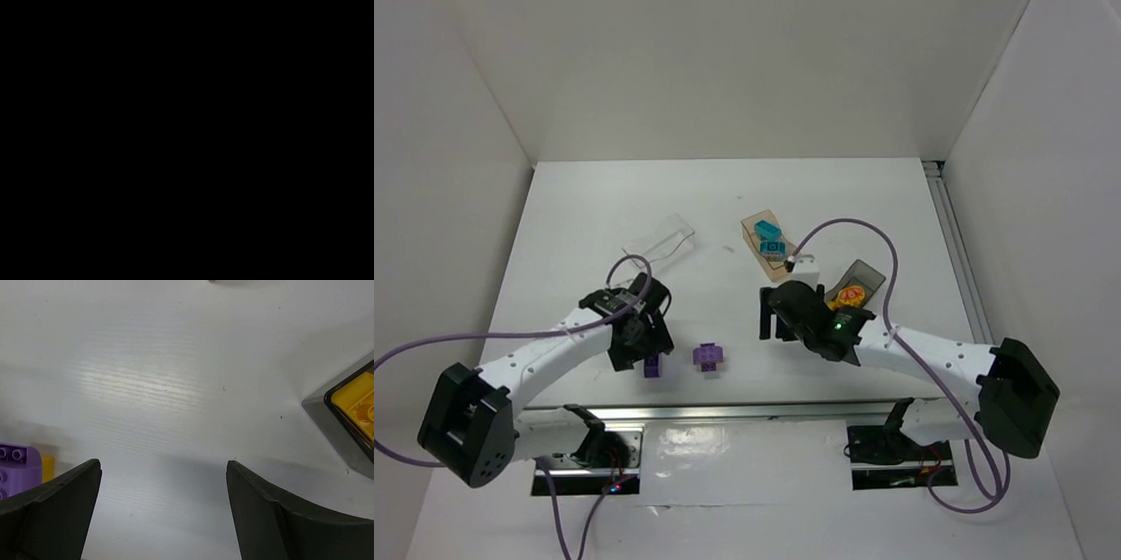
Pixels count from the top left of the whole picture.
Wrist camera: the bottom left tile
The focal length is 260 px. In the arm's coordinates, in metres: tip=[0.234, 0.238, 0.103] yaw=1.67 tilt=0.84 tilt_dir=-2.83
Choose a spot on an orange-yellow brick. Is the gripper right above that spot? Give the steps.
Orange-yellow brick: pixel (356, 406)
Where the gripper would land: (188, 449)
Gap right in the picture ≈ 0.128 m
Gap up in the picture ≈ 0.037 m
Picture right, in the arm's axes = (cos(yaw), sin(yaw)) = (cos(1.67), sin(1.67)) = (-0.099, 0.995)
Picture up, in the arm's axes = (-sin(yaw), cos(yaw)) = (-0.995, -0.099)
Move = gap right * picture right + gap up * picture up = 0.128 * (-0.099, 0.995) + 0.037 * (-0.995, -0.099) = (-0.049, 0.124) m
Goal = tip + move = (0.234, 0.238) + (-0.049, 0.124) = (0.185, 0.362) m
Distance to move = sqrt((-0.049)^2 + 0.124^2) = 0.133 m
Lined up (within 0.02 m)? 0.133 >= 0.02, so no
